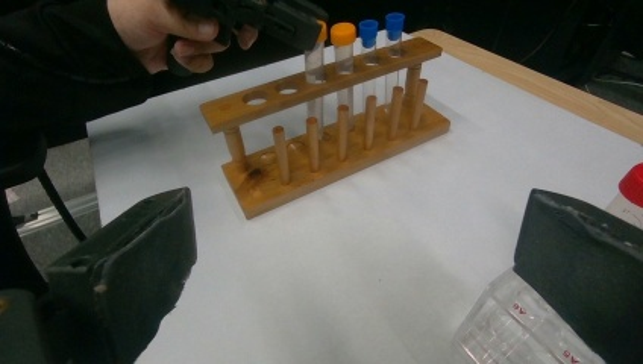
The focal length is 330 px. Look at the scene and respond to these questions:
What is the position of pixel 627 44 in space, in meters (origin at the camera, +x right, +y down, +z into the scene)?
(1.529, -0.683, 1.641)

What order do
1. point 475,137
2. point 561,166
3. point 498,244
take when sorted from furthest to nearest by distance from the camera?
point 475,137 > point 561,166 > point 498,244

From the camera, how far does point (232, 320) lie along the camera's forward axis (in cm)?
23.0

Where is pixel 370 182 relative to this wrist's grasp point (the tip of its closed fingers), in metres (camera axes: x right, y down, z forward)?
(0.039, -0.005, 0.207)

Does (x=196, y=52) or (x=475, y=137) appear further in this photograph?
(x=475, y=137)

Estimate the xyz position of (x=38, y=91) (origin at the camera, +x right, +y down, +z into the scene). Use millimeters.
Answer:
(-247, -78, 286)

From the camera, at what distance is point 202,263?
0.265 m

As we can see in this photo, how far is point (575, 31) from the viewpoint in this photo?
4.239 ft

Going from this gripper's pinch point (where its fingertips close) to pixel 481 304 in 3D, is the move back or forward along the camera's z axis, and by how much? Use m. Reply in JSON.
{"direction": "forward", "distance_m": 0.062}

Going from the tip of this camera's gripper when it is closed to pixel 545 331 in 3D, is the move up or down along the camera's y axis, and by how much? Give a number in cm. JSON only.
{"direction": "down", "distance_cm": 6.2}

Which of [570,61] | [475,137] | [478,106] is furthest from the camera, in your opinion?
[570,61]

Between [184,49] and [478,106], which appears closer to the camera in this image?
[184,49]

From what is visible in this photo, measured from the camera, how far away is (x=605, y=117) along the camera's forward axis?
1.331 feet

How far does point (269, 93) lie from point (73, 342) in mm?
249

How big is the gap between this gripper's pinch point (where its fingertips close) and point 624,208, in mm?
132

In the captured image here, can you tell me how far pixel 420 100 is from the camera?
0.325 meters

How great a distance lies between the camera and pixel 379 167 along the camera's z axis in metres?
0.334

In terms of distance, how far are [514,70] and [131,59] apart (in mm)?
512

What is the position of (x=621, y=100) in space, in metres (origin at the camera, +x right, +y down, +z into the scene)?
(1.353, -0.364, 1.477)

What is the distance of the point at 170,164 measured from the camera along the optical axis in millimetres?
353

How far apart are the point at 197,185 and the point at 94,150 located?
0.498 ft

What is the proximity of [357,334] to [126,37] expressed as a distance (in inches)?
11.72

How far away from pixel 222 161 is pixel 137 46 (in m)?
0.130

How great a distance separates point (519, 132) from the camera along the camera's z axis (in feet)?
1.190

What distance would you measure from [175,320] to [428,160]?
0.267 m

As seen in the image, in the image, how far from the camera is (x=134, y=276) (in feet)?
0.203
